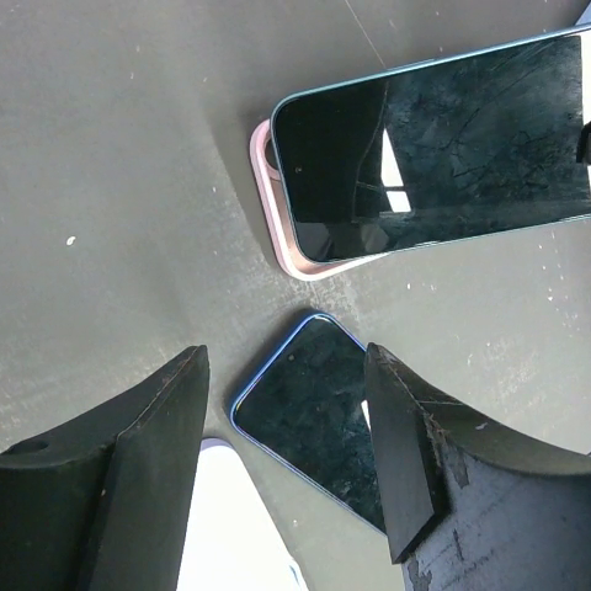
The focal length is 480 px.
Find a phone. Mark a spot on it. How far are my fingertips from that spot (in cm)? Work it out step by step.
Where the fingertips would meet: at (285, 358), depth ≈ 14.9 cm
Phone: at (454, 148), depth ≈ 18.2 cm
Ahead = object depth − fingertip depth = 18.2 − 14.9 = 3.3 cm
Right of the fingertips ≈ 6.5 cm
Down from the fingertips ≈ -7.5 cm
Distance = √(ahead² + right² + down²) = √(3.3² + 6.5² + (-7.5)²) = 10.5 cm
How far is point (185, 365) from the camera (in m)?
0.123
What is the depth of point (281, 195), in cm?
21.3
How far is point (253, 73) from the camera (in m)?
0.209
